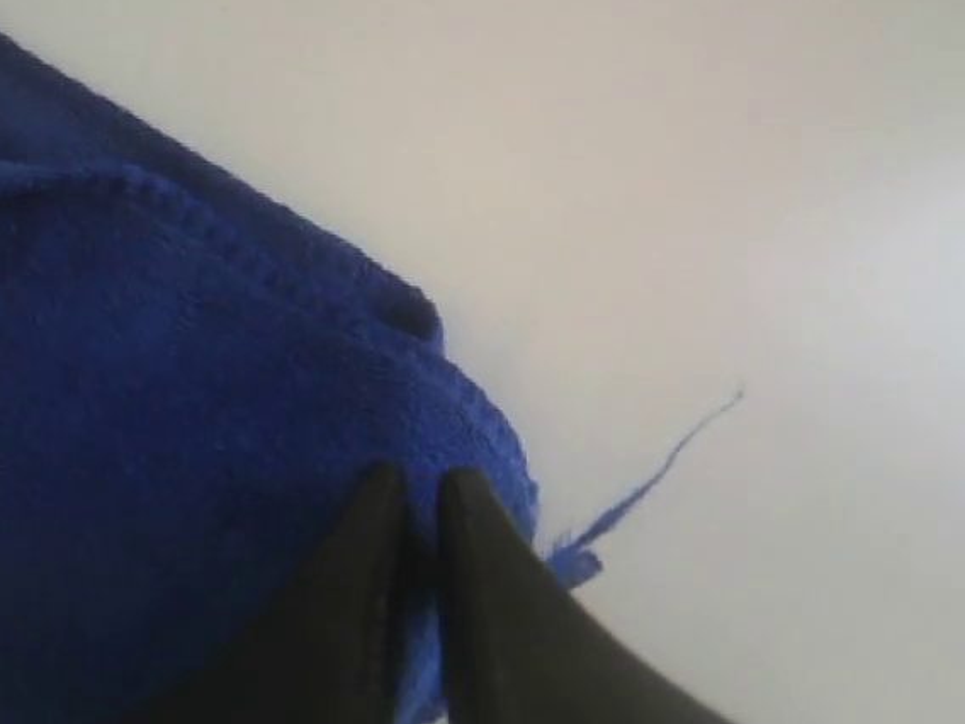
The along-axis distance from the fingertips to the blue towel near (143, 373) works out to 2.8 cm.
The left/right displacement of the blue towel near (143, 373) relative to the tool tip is 4.6 cm to the left.
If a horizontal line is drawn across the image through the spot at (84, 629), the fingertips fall above it.
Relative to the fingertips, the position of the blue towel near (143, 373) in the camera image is higher.
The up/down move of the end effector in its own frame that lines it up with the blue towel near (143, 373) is 1.2 cm up.
